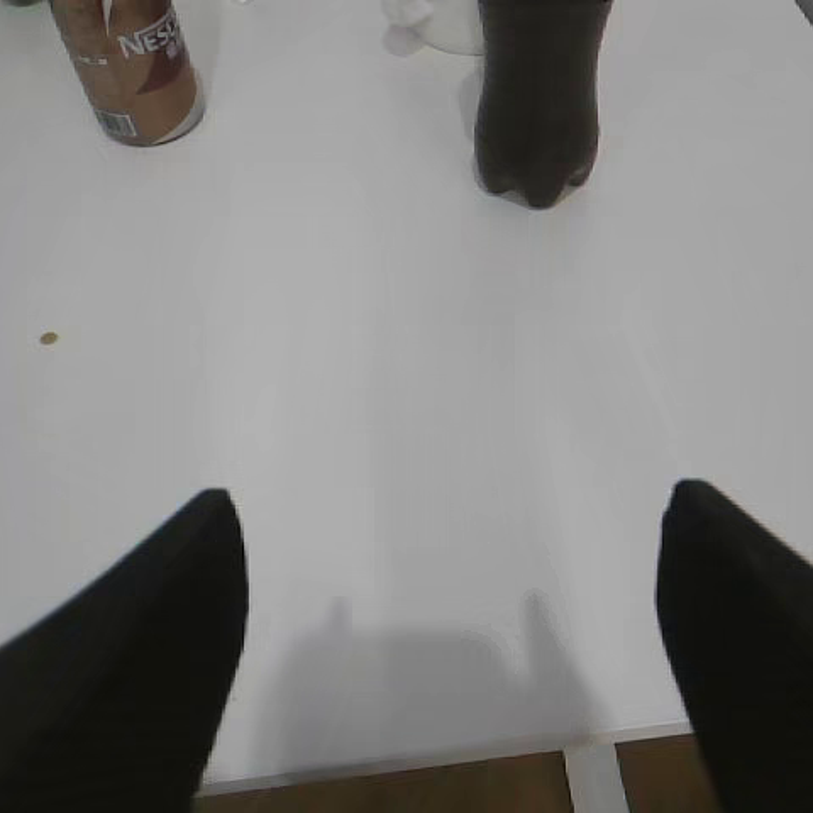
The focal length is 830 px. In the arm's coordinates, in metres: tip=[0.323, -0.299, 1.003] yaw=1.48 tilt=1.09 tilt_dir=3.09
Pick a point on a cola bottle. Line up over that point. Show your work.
Cola bottle: at (537, 122)
Spot straight below the gripper: (497, 805)
Gap right in the image ~ 0.032 m
Gap up in the image ~ 0.264 m
Image right, in the arm's axes = (cos(yaw), sin(yaw)) = (cos(1.48), sin(1.48)) = (0.091, 0.996)
Image up, in the arm's axes = (-sin(yaw), cos(yaw)) = (-0.996, 0.091)
Move = gap right * image right + gap up * image up = 0.032 * (0.091, 0.996) + 0.264 * (-0.996, 0.091) = (-0.260, 0.056) m
New position = tip + move = (0.323, -0.299) + (-0.260, 0.056) = (0.063, -0.243) m
Distance to move = sqrt((-0.260)**2 + 0.056**2) = 0.266 m
Lined up to begin with (within 0.02 m)? 0.266 >= 0.02, so no
